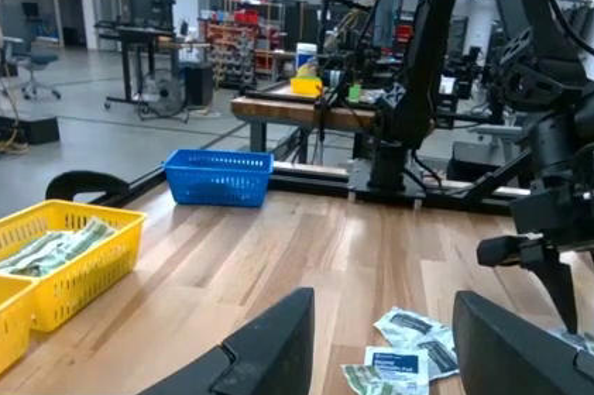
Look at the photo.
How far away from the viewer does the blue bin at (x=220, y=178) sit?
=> 25.9 in
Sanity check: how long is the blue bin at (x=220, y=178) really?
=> 5.6 in
